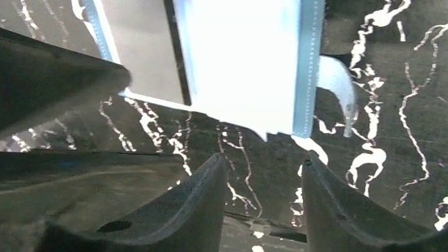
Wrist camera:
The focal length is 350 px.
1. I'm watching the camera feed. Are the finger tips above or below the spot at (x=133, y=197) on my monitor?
above
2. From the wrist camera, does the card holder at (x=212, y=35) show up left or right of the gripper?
left
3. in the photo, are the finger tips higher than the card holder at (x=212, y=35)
no
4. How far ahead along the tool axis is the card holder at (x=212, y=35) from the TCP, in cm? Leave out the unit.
8.8
